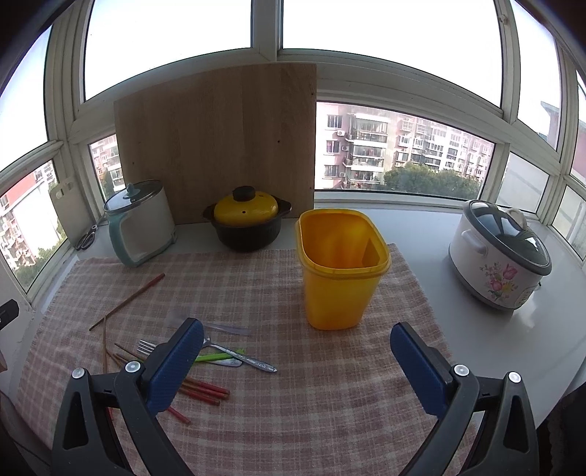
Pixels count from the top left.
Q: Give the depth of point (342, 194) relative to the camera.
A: Point (342, 194) sits about 68.5 cm away.
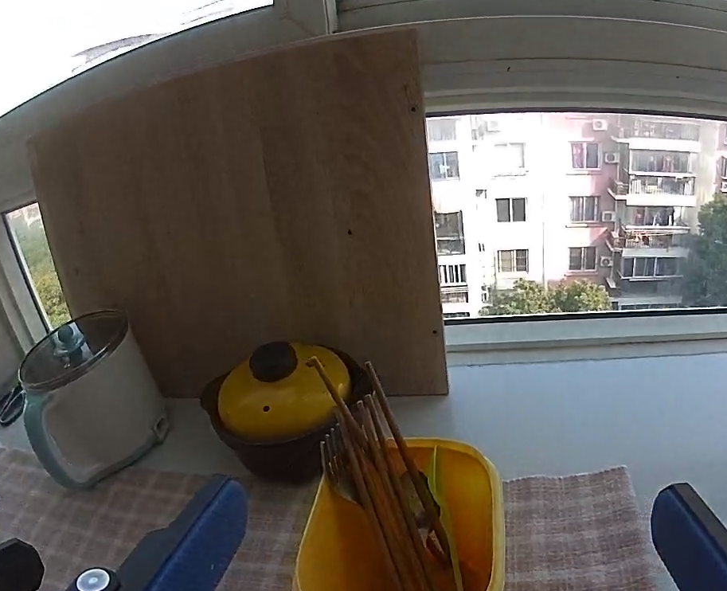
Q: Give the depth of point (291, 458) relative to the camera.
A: Point (291, 458) sits about 45.3 cm away.
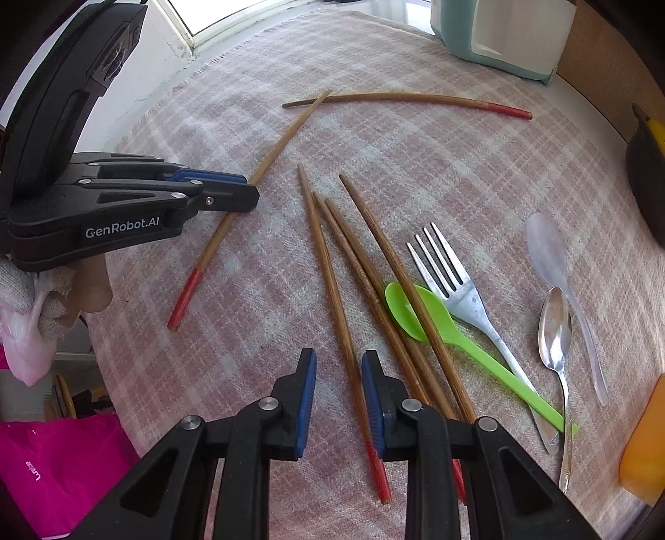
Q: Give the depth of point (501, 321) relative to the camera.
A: Point (501, 321) sits about 12.2 cm away.
